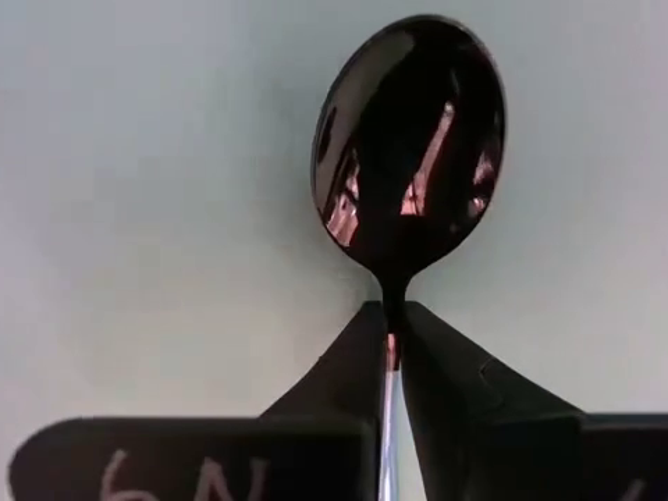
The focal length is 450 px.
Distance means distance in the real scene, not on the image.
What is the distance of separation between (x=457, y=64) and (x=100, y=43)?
0.075 meters

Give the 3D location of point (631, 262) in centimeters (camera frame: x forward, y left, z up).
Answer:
(10.8, -7.4, -0.3)

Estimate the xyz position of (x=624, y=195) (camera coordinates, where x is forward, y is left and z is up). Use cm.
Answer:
(10.2, -6.8, 1.3)

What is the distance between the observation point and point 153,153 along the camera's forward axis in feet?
0.350

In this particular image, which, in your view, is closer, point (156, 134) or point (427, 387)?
point (427, 387)

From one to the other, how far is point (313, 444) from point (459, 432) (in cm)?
3.5

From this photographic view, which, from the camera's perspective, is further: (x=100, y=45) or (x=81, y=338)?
(x=81, y=338)

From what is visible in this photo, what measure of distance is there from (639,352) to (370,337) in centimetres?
8.4

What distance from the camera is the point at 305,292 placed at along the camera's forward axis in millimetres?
117

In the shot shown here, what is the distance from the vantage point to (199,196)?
110 millimetres

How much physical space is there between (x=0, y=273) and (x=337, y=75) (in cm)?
10.2

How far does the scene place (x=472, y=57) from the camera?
8.7 cm

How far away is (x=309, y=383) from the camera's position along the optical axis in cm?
6.7

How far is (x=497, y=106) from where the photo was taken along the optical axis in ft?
0.297

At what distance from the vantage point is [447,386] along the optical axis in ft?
0.220

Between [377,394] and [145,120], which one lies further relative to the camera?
[145,120]

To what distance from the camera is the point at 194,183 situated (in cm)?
10.8

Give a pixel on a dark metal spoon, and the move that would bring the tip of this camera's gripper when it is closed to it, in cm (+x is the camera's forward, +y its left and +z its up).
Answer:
(409, 139), offset (-1.6, 0.1, 4.0)
